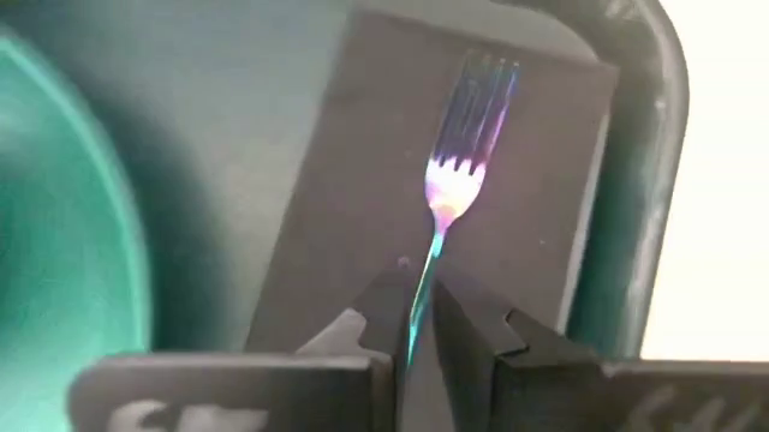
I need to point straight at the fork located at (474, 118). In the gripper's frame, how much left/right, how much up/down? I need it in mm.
right: 30 millimetres / up: 35 millimetres
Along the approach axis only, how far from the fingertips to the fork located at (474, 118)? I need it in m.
0.083 metres
